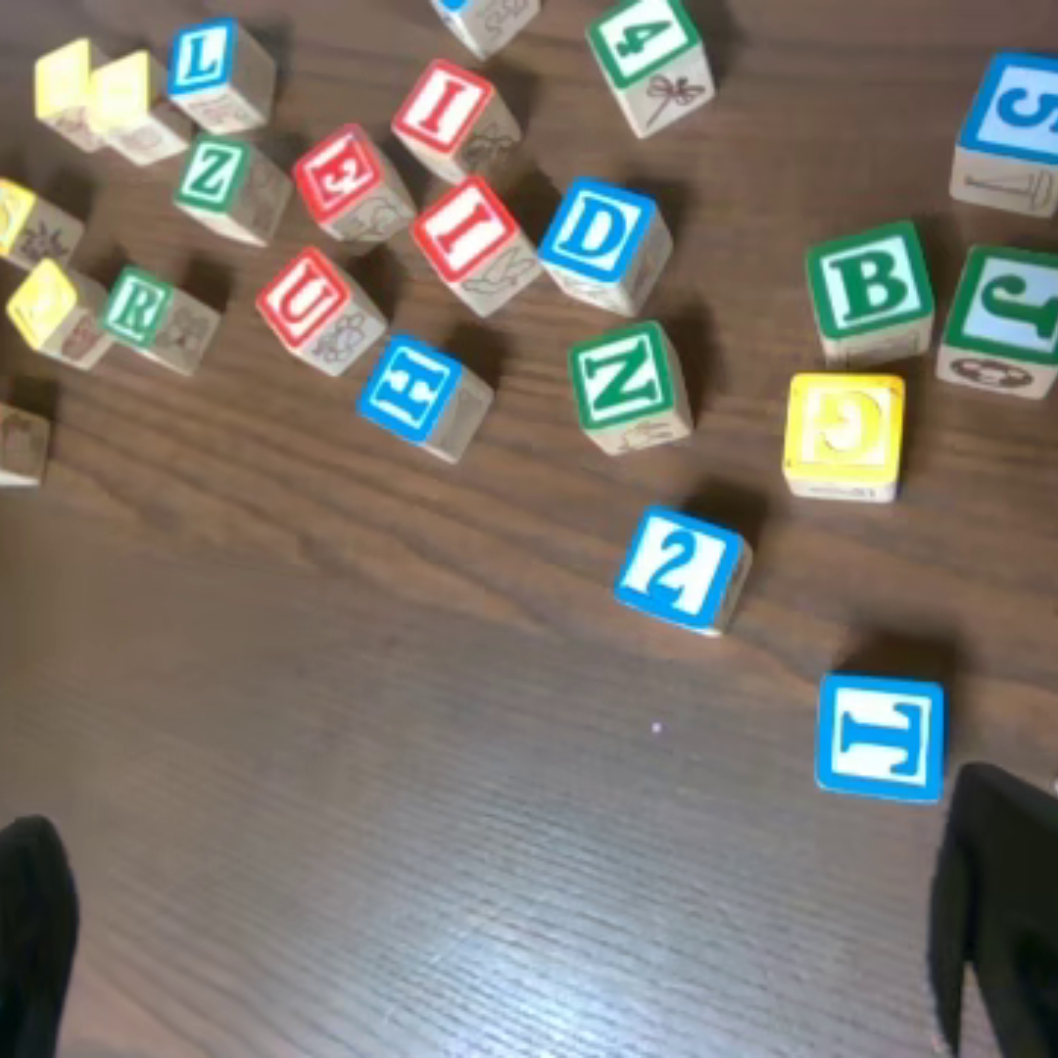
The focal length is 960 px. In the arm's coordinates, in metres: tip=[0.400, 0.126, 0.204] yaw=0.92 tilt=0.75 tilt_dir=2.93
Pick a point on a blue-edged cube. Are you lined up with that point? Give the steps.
Blue-edged cube: pixel (692, 556)
Spot straight below the gripper: (738, 796)
Error right in the image: about -0.006 m
Error up in the image: about 0.067 m
Image right, in the arm's axes = (cos(yaw), sin(yaw)) = (cos(0.92), sin(0.92)) = (0.606, 0.796)
Image up, in the arm's axes = (-sin(yaw), cos(yaw)) = (-0.796, 0.606)
Move = error right * image right + error up * image up = -0.006 * (0.606, 0.796) + 0.067 * (-0.796, 0.606) = (-0.057, 0.036) m
New position = tip + move = (0.400, 0.126) + (-0.057, 0.036) = (0.343, 0.162) m
Length of the move = sqrt((-0.057)^2 + 0.036^2) = 0.067 m
Lined up (within 0.02 m)? 0.067 >= 0.02, so no
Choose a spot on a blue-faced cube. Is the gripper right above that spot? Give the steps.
Blue-faced cube: pixel (880, 715)
Spot straight below the gripper: (738, 796)
Error right in the image: about 0.041 m
Error up in the image: about 0.022 m
Image right, in the arm's axes = (cos(yaw), sin(yaw)) = (cos(0.92), sin(0.92)) = (0.606, 0.796)
Image up, in the arm's axes = (-sin(yaw), cos(yaw)) = (-0.796, 0.606)
Move = error right * image right + error up * image up = 0.041 * (0.606, 0.796) + 0.022 * (-0.796, 0.606) = (0.007, 0.046) m
New position = tip + move = (0.400, 0.126) + (0.007, 0.046) = (0.407, 0.172) m
Length of the move = sqrt(0.007^2 + 0.046^2) = 0.047 m
Lined up (within 0.02 m)? 0.047 >= 0.02, so no
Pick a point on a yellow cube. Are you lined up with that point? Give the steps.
Yellow cube: pixel (847, 407)
Spot straight below the gripper: (738, 796)
Error right in the image: about 0.039 m
Error up in the image: about 0.106 m
Image right, in the arm's axes = (cos(yaw), sin(yaw)) = (cos(0.92), sin(0.92)) = (0.606, 0.796)
Image up, in the arm's axes = (-sin(yaw), cos(yaw)) = (-0.796, 0.606)
Move = error right * image right + error up * image up = 0.039 * (0.606, 0.796) + 0.106 * (-0.796, 0.606) = (-0.061, 0.095) m
New position = tip + move = (0.400, 0.126) + (-0.061, 0.095) = (0.339, 0.221) m
Length of the move = sqrt((-0.061)^2 + 0.095^2) = 0.113 m
Lined up (within 0.02 m)? 0.113 >= 0.02, so no
